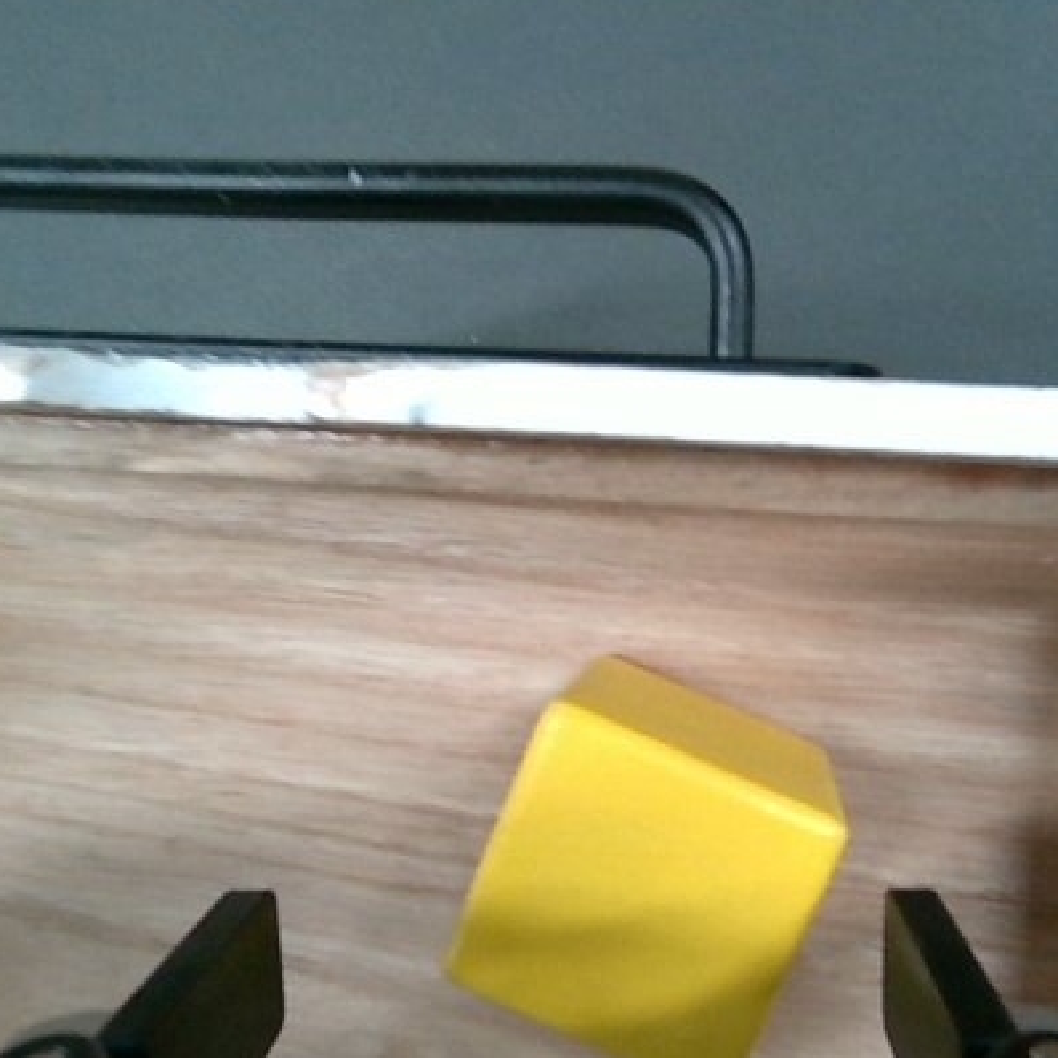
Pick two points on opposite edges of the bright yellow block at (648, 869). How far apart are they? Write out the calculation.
True span ≈ 4.9 cm
Opposite edges: (505, 805), (801, 938)
Span in the image = √((801 − 505)² + (938 − 805)²) = 325 px
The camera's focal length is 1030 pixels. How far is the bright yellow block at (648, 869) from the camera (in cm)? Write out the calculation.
Distance from the camera = focal length × true span ÷ span in the image = 1030 × 4.9 ÷ 325 = 15.5 cm
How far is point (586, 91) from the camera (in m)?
0.298
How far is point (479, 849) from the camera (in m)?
0.207
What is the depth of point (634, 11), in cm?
29.3
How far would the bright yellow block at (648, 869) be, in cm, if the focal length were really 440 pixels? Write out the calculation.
Distance from the camera = focal length × true span ÷ span in the image = 440 × 4.9 ÷ 325 = 6.6 cm
